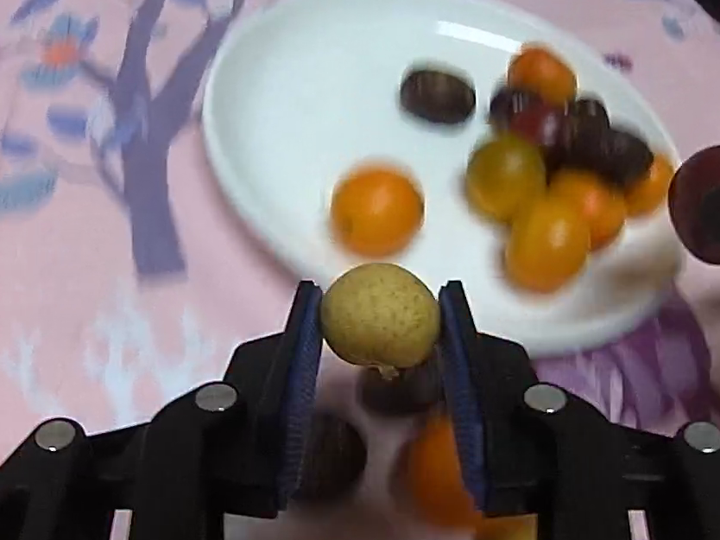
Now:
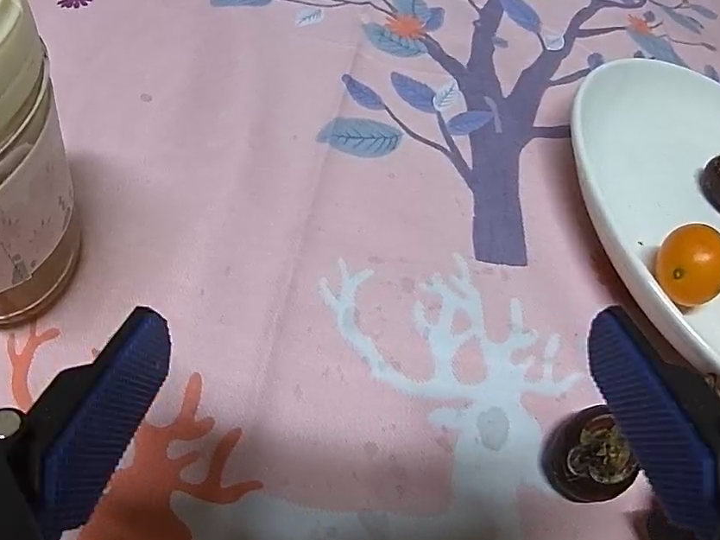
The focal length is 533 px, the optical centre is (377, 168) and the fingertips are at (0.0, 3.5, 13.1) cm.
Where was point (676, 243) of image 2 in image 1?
[343, 195]
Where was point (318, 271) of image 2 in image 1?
out of view
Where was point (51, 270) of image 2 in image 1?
out of view
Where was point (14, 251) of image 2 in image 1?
out of view
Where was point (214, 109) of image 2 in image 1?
out of view
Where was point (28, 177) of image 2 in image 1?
out of view
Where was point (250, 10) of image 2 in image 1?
out of view
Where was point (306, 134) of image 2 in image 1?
out of view
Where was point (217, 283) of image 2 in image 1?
out of view
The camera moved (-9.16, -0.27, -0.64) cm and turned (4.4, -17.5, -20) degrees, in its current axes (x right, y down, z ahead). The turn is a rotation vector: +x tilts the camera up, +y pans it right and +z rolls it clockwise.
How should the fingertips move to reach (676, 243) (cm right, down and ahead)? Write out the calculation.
Match in image 1: (343, 195)
Lens distortion: too large to triangulate
Depth by eye: about 20.7 cm
Right of the camera: about 13.2 cm
Down from the camera: about 3.3 cm
From the fingertips = (right, down, depth) - fingertips = (13.2, 3.3, 20.7) - (0.0, 3.5, 13.1) = (13.2, -0.2, 7.6) cm
Between the fingers? no
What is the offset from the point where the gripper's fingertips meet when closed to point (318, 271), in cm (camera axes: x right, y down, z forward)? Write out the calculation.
Match in image 1: out of view, so can't triangulate
Depth by eye: about 20.6 cm
Right of the camera = (x - centre x) * depth / focal length = (318 - 377) * 20.6 / 533 = -2.3 cm
Down from the camera = (y - centre y) * depth / focal length = (271 - 168) * 20.6 / 533 = 4.0 cm
From the fingertips = (right, down, depth) - fingertips = (-2.3, 4.0, 20.6) - (0.0, 3.5, 13.1) = (-2.3, 0.5, 7.5) cm
Between the fingers? no
